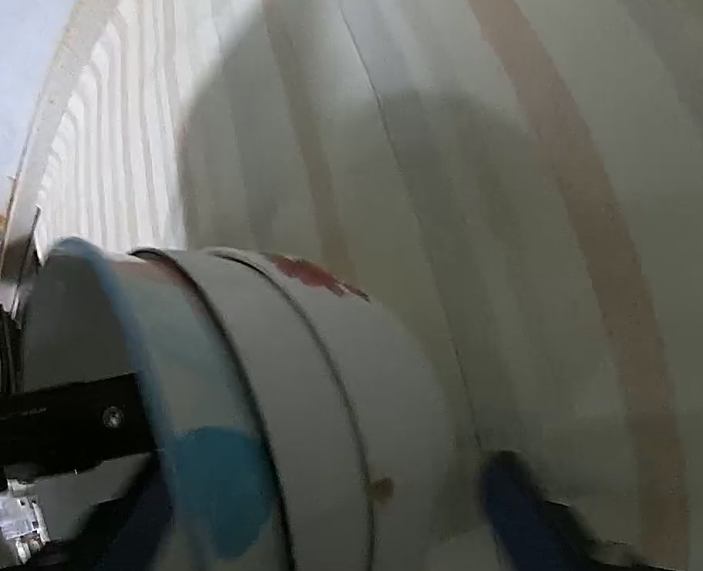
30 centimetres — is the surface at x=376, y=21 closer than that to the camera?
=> yep
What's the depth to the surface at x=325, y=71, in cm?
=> 16.2
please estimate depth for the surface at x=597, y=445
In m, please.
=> 0.100
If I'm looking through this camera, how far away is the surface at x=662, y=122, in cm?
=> 8.7
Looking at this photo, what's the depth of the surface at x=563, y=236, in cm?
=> 10.7
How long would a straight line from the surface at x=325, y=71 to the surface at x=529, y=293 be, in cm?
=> 10.8
